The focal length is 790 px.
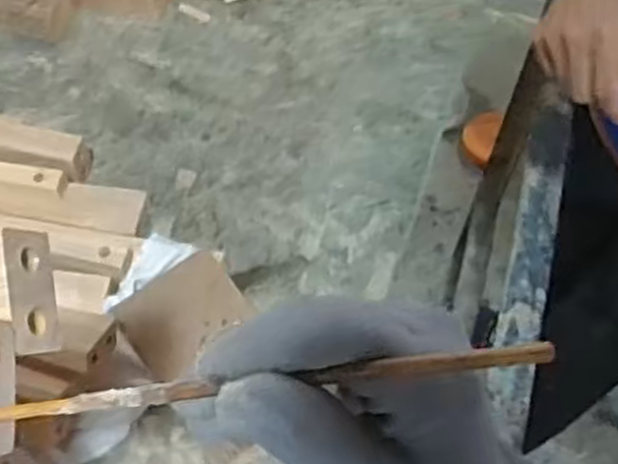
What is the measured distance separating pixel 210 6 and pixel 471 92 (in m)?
0.94

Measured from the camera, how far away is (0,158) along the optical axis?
2.419 ft

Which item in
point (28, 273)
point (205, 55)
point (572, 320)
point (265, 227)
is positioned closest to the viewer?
point (28, 273)

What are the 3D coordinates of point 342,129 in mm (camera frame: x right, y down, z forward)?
(34, -106, 820)

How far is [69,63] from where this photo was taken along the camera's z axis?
833 mm

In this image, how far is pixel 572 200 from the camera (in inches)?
36.38

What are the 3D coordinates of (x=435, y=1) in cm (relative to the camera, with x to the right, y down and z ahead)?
(14.0, -25.4, 87.0)

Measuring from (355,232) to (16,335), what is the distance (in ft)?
1.57

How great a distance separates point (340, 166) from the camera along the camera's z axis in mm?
774

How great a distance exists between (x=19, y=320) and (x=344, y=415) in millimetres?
133

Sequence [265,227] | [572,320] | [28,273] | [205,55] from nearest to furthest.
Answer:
1. [28,273]
2. [265,227]
3. [205,55]
4. [572,320]

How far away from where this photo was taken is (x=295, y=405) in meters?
0.22

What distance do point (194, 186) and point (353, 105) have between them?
192mm

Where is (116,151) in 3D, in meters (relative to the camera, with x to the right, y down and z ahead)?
(-0.194, -0.081, 0.790)

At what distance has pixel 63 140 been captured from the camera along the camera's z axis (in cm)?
73.9

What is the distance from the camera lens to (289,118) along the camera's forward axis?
0.80m

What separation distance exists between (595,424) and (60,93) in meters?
1.10

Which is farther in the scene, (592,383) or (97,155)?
(592,383)

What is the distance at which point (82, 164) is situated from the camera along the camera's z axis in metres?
0.75

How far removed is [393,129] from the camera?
31.20 inches

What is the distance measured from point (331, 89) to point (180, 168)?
17.3 cm
